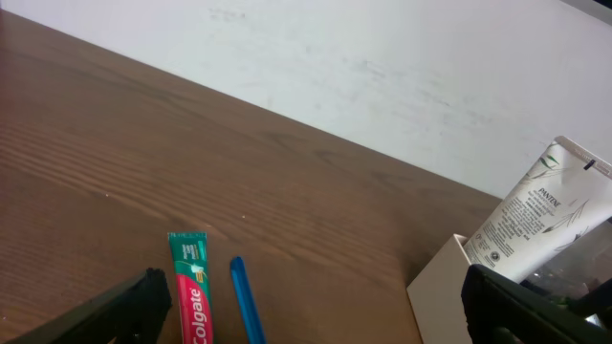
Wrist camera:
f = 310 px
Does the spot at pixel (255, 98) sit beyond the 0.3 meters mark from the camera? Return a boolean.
True

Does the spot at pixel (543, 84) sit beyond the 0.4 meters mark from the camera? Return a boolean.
True

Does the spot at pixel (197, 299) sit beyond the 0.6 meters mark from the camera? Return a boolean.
False

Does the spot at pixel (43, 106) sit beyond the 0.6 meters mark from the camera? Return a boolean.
False

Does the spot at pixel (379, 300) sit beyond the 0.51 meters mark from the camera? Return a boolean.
False

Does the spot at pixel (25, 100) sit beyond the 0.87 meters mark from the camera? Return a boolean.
False

